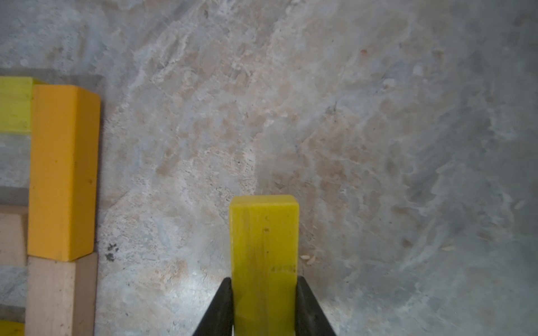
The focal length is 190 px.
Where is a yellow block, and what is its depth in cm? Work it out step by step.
Pixel: (264, 217)
Endpoints: (231, 265), (296, 265)
Size in pixels = 296 - 231 = 65 px
Physical size ≈ 2.8 cm
Depth = focal length * physical size / size in pixels = 190 * 2.8 / 65 = 8.2 cm
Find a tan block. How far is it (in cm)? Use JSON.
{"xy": [62, 282], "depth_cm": 11.0}
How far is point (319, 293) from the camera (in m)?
0.111
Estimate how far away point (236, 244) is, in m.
0.080
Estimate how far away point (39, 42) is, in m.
0.125
